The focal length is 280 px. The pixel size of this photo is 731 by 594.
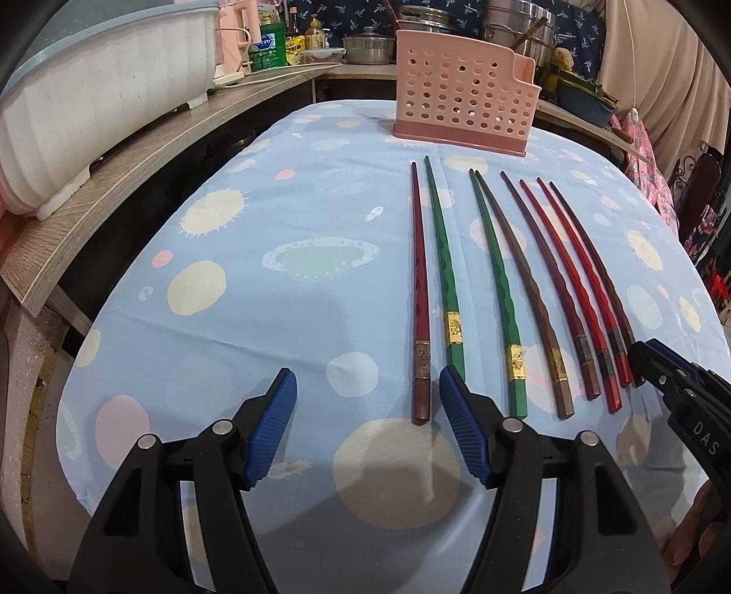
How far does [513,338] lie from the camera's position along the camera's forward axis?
0.447 ft

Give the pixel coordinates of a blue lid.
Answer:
[55, 36]

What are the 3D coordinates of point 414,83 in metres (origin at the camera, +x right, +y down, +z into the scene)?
(0.057, -0.251, 0.259)

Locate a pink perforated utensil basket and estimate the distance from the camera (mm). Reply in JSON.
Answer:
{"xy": [462, 116], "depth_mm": 278}

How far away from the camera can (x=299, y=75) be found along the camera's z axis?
406 millimetres

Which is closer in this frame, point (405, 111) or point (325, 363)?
point (325, 363)

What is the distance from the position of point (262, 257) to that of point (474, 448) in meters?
0.164

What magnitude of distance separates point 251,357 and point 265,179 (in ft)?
0.613

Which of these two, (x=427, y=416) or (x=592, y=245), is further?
(x=592, y=245)

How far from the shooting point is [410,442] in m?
0.109

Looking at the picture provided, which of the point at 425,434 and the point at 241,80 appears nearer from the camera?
the point at 425,434

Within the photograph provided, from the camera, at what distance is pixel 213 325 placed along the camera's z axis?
145 mm

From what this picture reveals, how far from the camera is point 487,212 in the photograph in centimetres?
20.7

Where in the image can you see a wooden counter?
(136, 151)

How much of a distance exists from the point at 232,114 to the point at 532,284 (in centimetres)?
37.3

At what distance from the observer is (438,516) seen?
8.7 centimetres

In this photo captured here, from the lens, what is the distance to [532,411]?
113 millimetres

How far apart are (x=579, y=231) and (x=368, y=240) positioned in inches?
7.83

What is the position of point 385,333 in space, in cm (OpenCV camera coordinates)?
(1.0, 1.9, 14.3)

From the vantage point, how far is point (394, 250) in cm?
18.1
